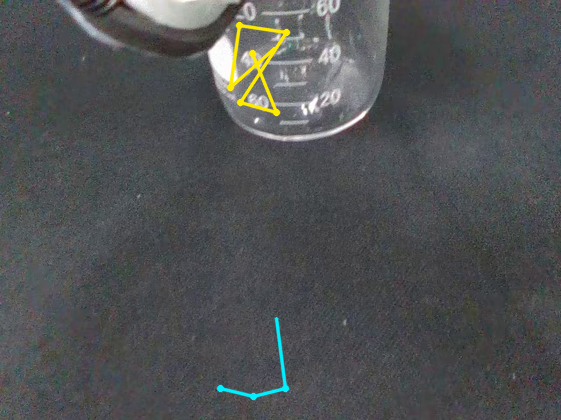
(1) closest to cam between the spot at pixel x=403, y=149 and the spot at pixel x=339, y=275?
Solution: The spot at pixel x=339, y=275
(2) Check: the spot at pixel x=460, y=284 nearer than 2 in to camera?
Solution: No
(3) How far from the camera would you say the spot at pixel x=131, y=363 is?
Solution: 4.3 in
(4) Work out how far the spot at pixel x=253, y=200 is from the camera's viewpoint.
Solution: 5.4 in
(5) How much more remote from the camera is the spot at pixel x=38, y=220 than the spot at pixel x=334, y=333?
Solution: 1.1 in
